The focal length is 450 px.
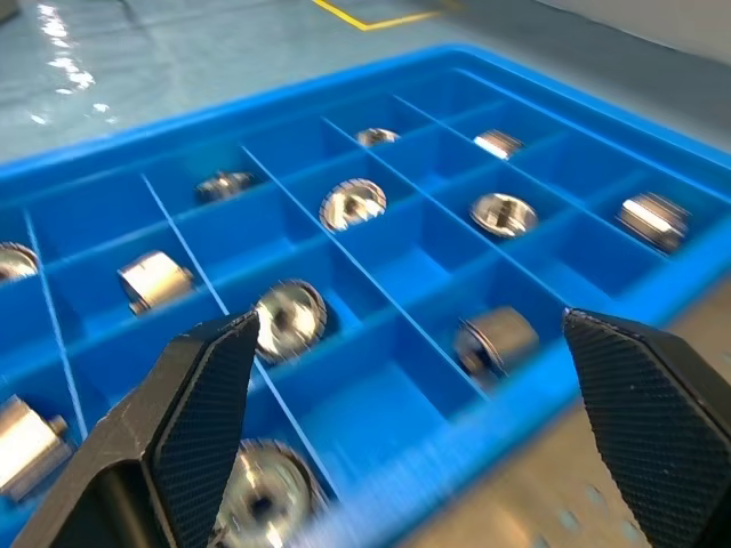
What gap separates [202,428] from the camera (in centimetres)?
7.2

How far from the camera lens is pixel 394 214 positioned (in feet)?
0.761

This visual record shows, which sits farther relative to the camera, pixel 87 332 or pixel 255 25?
pixel 255 25

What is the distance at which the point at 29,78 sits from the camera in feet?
1.619

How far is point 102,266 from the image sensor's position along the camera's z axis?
208 millimetres

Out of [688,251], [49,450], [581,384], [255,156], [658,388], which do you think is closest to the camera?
[658,388]

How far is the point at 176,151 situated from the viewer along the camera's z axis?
252 mm

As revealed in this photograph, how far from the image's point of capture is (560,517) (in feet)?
0.529

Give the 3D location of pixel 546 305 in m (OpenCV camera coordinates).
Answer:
(0.079, 0.013, 0.192)

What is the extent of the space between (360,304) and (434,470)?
0.340 ft

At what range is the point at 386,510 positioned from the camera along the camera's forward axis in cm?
11.3

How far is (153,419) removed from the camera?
0.205 feet

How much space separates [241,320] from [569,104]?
27.0cm

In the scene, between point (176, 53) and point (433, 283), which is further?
point (176, 53)

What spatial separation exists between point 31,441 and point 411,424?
137 millimetres

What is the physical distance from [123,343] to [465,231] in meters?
0.158

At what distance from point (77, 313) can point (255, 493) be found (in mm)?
132

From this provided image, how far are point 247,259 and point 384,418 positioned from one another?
11.8 centimetres

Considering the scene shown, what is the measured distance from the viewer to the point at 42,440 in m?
0.151

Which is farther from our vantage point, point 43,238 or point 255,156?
point 255,156

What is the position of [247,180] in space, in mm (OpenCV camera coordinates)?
(-65, -54, 260)

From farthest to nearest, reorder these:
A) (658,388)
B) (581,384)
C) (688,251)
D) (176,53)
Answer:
(176,53) > (688,251) > (581,384) > (658,388)

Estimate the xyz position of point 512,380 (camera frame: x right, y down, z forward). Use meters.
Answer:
(0.046, 0.032, 0.139)
